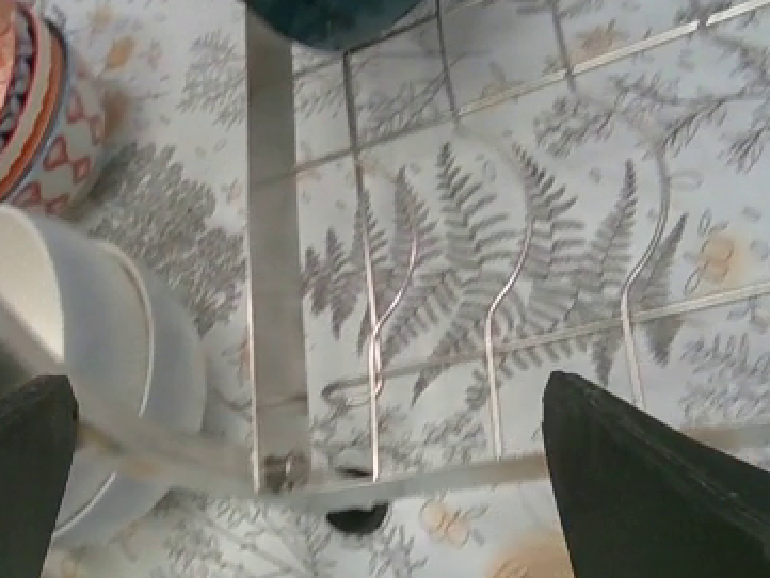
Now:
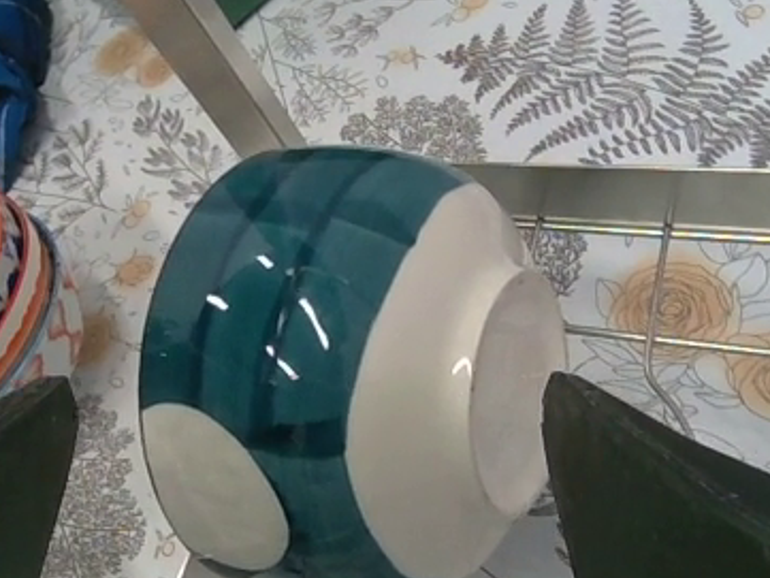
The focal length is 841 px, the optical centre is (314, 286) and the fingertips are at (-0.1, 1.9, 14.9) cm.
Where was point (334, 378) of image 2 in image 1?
out of view
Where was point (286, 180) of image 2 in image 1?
out of view
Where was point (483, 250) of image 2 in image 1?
out of view
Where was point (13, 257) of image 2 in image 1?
[26, 42]
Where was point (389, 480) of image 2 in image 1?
out of view
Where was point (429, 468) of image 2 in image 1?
out of view
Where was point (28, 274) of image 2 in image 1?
[42, 52]
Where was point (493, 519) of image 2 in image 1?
out of view
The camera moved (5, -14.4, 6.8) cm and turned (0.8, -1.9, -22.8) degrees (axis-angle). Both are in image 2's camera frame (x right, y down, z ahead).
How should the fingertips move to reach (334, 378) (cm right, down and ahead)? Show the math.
Match in image 1: out of view, so can't triangulate
Depth by eye ≈ 15.8 cm
Right of the camera = (x - centre x) · depth / focal length = (334 - 314) · 15.8 / 841 = 0.4 cm
Down from the camera = (y - centre y) · depth / focal length = (378 - 286) · 15.8 / 841 = 1.7 cm
From the fingertips = (right, down, depth) - fingertips = (0.4, 1.7, 15.8) - (-0.1, 1.9, 14.9) = (0.5, -0.2, 0.9) cm
Between the fingers? maybe
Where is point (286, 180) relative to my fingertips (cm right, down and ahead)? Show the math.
Match in image 1: out of view, so can't triangulate
Depth by eye ≈ 18.1 cm
Right of the camera = (x - centre x) · depth / focal length = (286 - 314) · 18.1 / 841 = -0.6 cm
Down from the camera = (y - centre y) · depth / focal length = (180 - 286) · 18.1 / 841 = -2.3 cm
From the fingertips = (right, down, depth) - fingertips = (-0.6, -2.3, 18.1) - (-0.1, 1.9, 14.9) = (-0.5, -4.2, 3.2) cm
Between the fingers? no
